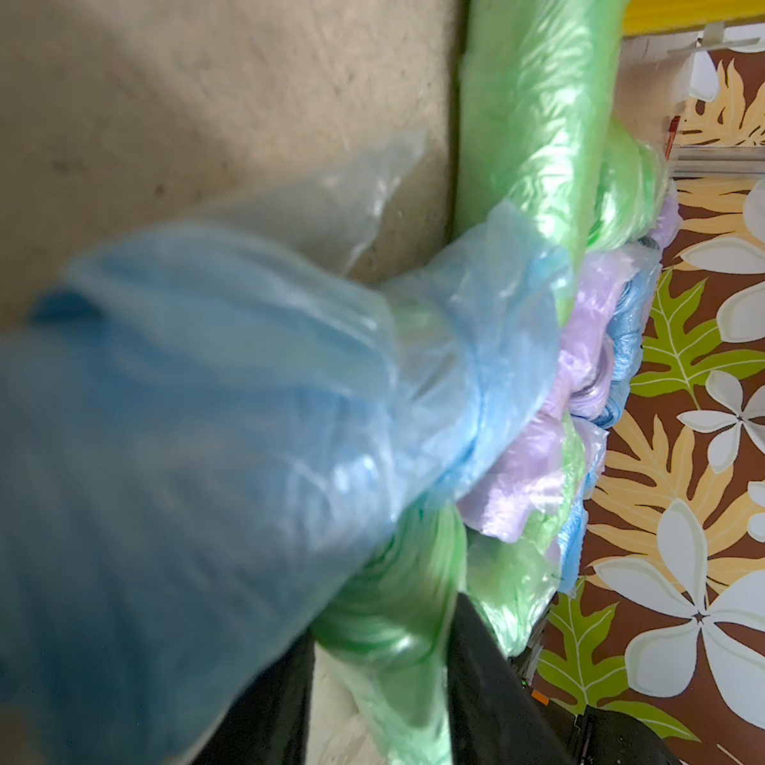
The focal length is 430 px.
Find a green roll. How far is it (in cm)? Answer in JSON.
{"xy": [539, 70], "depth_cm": 8.7}
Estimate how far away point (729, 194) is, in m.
0.719
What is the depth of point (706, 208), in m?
0.730
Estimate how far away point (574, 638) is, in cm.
67.4
